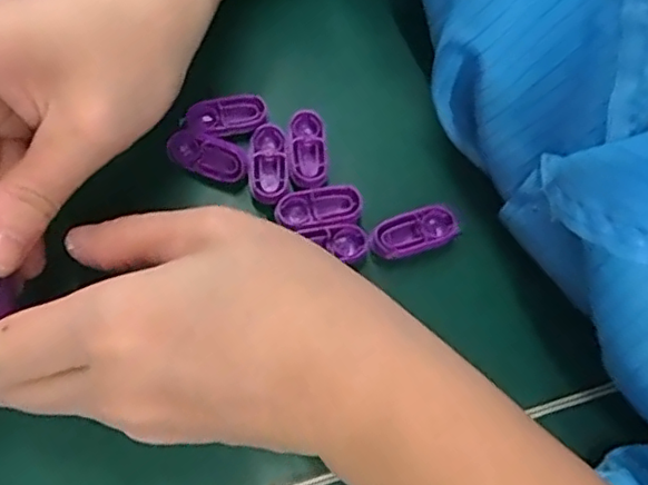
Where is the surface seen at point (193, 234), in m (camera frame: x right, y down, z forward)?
(-0.040, -0.003, 0.194)

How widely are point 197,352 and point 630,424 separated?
0.162 metres

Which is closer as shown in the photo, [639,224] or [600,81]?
[639,224]

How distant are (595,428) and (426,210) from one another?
0.320 feet

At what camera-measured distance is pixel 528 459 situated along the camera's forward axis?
0.179 meters

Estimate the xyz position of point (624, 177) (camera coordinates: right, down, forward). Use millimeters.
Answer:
(80, -18, 183)

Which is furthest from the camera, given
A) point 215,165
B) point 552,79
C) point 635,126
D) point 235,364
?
point 215,165

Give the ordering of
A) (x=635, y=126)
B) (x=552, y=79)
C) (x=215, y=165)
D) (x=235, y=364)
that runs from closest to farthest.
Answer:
(x=235, y=364), (x=635, y=126), (x=552, y=79), (x=215, y=165)

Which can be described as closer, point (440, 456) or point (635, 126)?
point (440, 456)

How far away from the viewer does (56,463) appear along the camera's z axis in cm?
22.0

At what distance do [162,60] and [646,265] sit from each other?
0.156m

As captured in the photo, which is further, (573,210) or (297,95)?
(297,95)

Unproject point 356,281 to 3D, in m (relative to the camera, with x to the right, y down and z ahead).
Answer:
(0.009, 0.011, 0.189)

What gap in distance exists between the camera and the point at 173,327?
0.169 m

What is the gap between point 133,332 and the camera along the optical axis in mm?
168

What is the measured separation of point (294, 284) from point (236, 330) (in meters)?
0.020

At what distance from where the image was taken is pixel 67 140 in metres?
0.192

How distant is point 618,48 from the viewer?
0.665 ft

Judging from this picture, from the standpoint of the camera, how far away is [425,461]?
0.586 feet

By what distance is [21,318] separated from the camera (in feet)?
0.570

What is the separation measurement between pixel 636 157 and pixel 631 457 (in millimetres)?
113

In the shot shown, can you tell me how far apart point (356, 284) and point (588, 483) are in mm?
78

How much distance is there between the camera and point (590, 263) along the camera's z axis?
205mm
